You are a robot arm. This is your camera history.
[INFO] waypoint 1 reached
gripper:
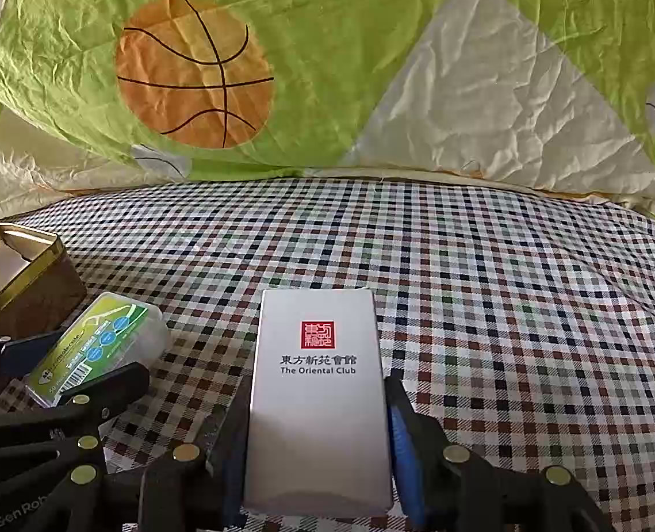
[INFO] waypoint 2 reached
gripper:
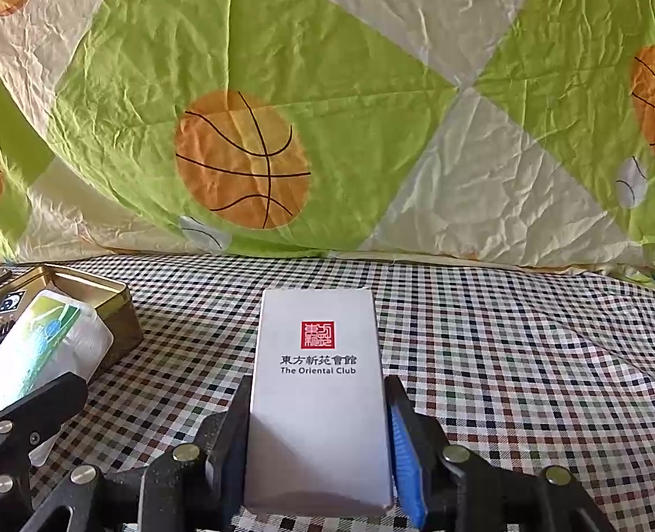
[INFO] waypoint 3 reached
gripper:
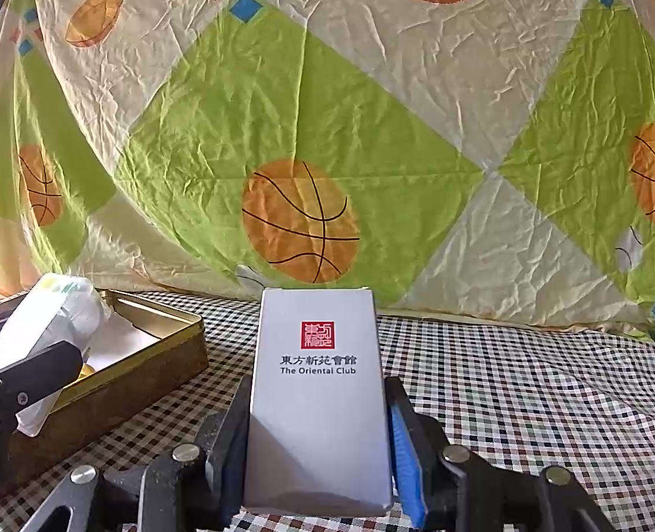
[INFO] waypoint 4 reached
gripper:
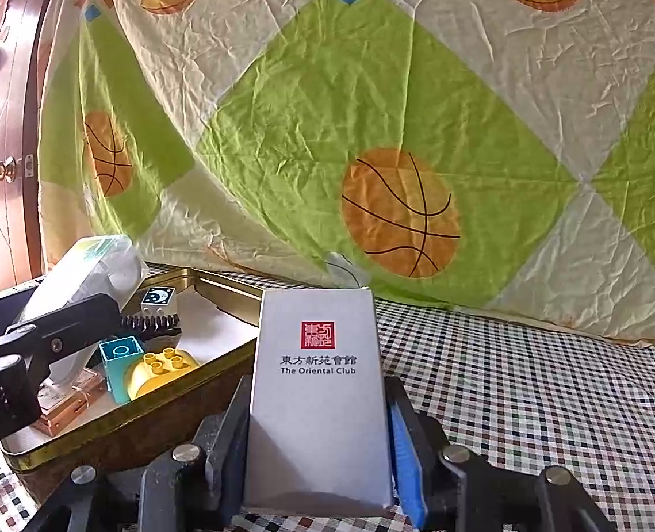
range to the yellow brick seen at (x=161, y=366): 216 millimeters
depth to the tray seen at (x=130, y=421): 161 millimeters
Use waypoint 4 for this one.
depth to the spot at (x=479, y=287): 429 millimeters
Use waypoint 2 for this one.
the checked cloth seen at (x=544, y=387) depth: 219 millimeters
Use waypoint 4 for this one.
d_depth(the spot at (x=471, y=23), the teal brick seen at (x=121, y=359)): 128 millimeters
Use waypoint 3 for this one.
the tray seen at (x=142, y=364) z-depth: 251 millimeters
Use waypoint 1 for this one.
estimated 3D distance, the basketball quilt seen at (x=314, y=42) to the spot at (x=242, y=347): 242 millimeters
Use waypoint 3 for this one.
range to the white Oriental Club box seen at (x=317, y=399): 97 millimeters
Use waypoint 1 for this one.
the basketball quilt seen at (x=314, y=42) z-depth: 251 millimeters
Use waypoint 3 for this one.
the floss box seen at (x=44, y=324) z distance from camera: 116 millimeters
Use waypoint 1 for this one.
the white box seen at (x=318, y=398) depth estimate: 98 millimeters
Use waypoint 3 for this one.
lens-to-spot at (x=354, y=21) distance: 380 millimeters
